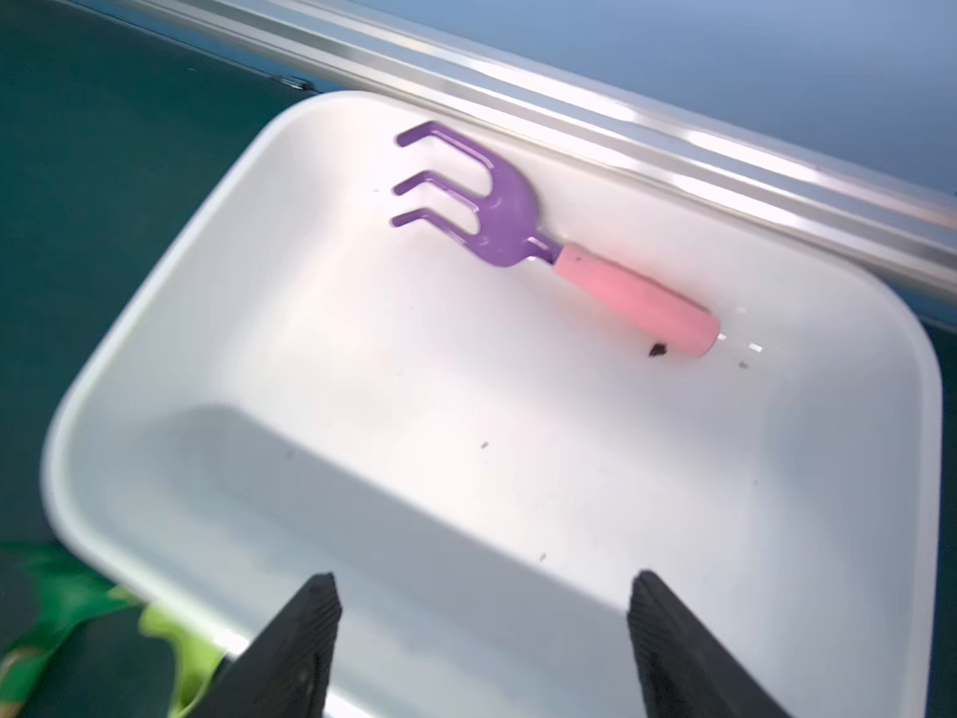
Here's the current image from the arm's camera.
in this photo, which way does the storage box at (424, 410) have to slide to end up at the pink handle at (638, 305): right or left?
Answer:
right
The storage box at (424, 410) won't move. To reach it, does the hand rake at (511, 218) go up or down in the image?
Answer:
down
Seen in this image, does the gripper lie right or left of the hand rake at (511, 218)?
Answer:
left
